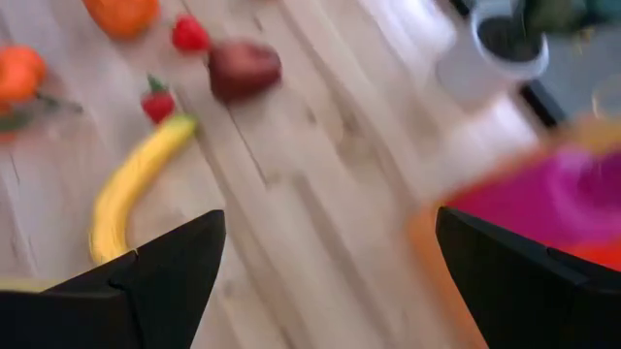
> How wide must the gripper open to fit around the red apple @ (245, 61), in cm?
7.3
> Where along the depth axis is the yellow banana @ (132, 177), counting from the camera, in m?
0.289
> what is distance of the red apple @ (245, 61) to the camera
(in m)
0.314
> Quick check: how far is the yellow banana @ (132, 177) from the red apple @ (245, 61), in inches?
6.0
